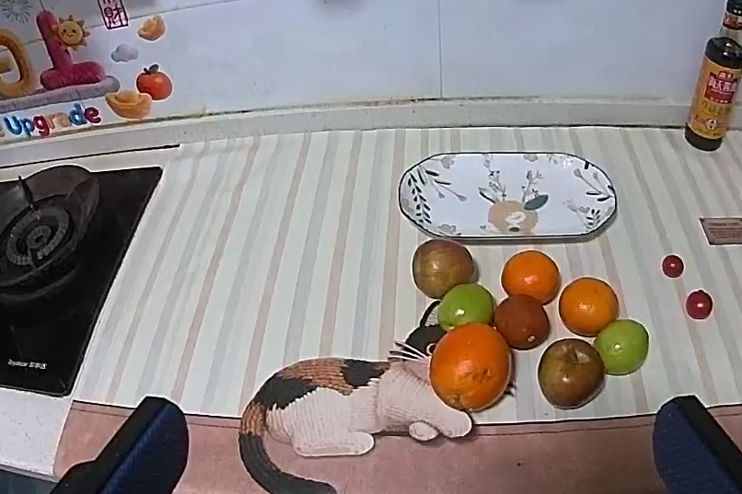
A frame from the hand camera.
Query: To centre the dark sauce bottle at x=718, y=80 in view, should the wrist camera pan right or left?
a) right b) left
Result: a
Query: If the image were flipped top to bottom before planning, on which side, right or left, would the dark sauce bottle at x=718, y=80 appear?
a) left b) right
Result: b
